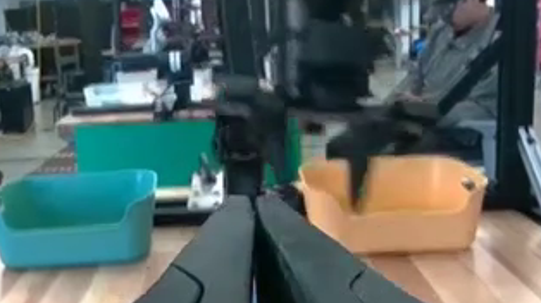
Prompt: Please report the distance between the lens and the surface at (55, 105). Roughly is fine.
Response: 4.8m

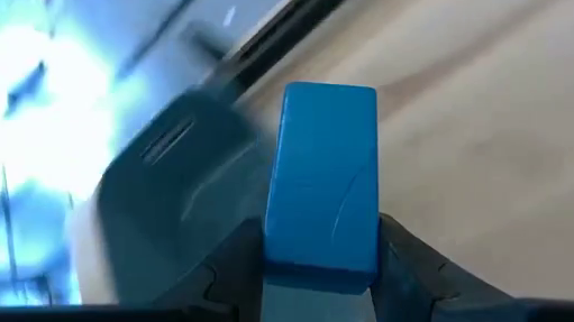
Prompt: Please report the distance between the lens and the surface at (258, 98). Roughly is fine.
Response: 0.3m

